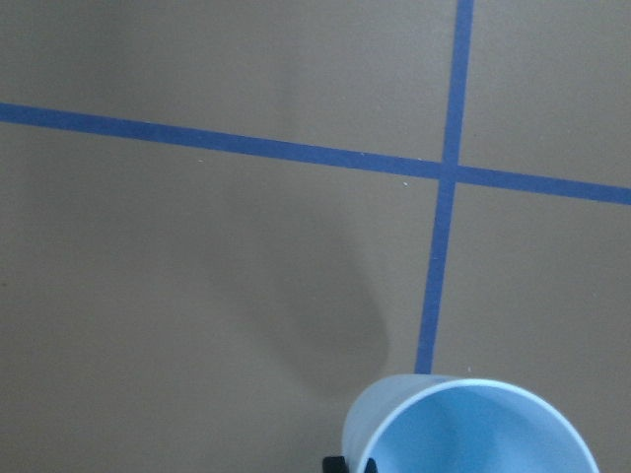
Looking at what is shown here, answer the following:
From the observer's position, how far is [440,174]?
0.25 meters

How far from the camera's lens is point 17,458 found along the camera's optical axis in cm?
23.2

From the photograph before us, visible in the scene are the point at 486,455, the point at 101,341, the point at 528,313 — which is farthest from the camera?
the point at 528,313

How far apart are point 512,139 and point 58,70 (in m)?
0.24

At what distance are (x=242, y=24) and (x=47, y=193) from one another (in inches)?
5.23

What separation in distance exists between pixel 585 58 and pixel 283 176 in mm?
183

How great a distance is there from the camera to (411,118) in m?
0.25

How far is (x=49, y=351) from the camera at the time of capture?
0.23 metres

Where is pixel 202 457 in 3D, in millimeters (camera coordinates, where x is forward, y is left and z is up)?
(240, 59, -115)

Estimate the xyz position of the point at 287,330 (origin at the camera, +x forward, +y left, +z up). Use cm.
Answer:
(24.4, 1.5, -4.9)

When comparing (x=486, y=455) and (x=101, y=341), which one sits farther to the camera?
(x=101, y=341)

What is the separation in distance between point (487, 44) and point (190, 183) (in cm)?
17.9

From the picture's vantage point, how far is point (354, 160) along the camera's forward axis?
246 mm

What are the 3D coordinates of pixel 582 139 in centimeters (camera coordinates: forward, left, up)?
(25.7, -15.0, 5.6)

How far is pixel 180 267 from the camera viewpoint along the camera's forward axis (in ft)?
0.78

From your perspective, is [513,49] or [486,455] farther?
[513,49]

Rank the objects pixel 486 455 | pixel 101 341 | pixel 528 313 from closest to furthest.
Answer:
pixel 486 455, pixel 101 341, pixel 528 313

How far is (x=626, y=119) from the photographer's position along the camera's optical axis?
260 mm

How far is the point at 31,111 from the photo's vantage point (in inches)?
9.11

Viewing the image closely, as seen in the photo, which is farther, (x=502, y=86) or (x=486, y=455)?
(x=502, y=86)

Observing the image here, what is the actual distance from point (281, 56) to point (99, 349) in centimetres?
18.0

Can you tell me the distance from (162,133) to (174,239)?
0.06 m

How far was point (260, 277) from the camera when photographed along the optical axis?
24.2 centimetres
